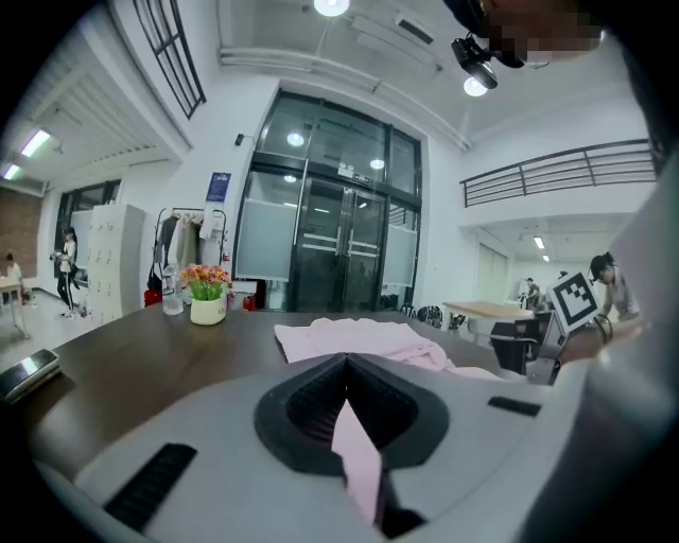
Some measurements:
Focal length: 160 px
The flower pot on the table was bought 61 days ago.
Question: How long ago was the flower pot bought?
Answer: 61 days ago

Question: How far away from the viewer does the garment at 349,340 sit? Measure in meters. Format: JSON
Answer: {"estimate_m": 0.45}

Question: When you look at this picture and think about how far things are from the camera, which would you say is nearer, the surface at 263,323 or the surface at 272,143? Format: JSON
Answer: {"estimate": "surface at 263,323"}

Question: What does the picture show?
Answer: A wide-angle view from a gripper over a dark table with a pink cloth, a pot of flowers and a bottle on it, in a bright room with tall glass doors and people in the background.

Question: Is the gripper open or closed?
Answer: Closed on pink fabric

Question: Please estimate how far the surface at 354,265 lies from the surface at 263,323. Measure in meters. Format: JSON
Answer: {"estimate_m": 2.44}

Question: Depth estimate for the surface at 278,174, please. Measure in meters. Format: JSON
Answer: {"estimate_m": 2.34}

